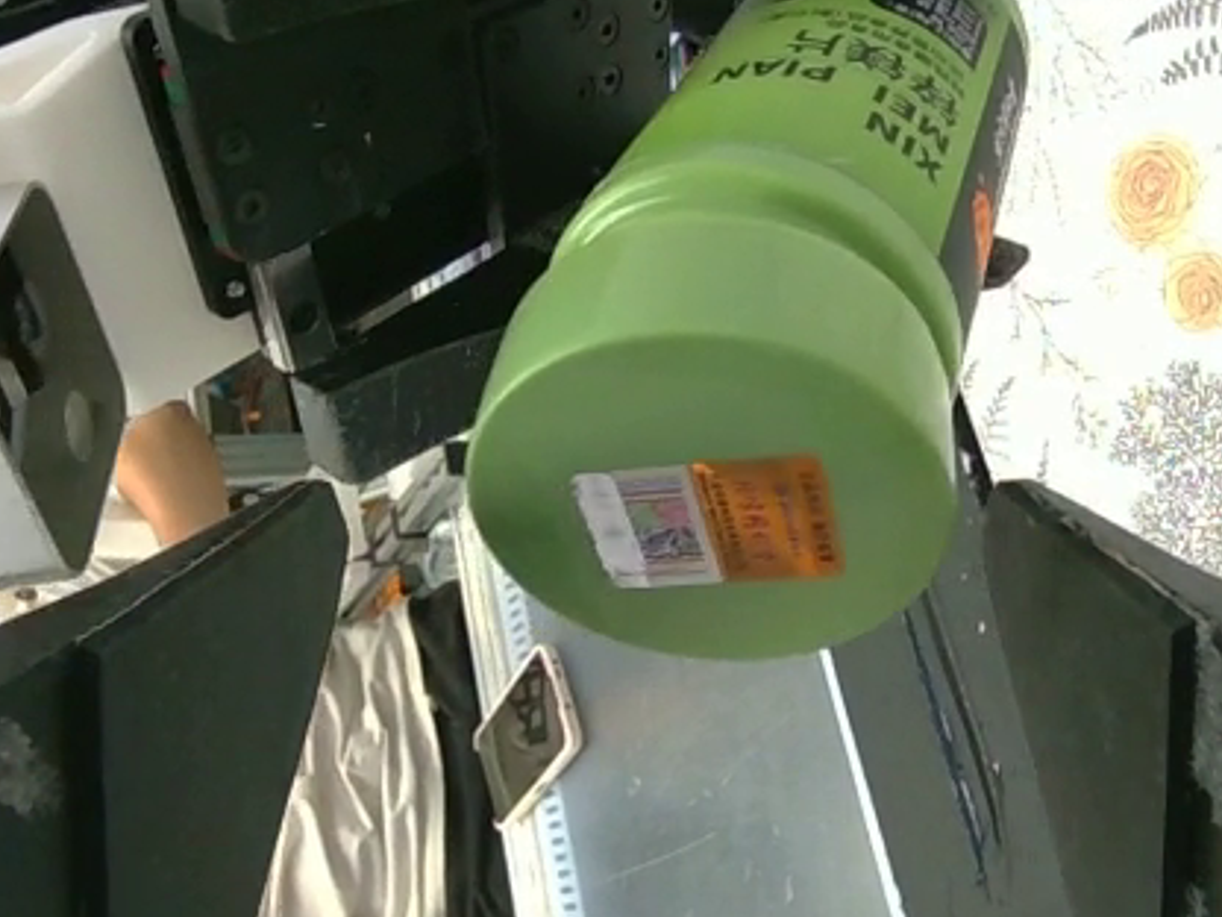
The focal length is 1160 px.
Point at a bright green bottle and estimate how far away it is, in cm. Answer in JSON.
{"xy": [712, 471], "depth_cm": 11.0}
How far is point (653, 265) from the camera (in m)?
0.109
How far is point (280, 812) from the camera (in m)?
0.127
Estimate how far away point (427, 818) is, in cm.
111.0
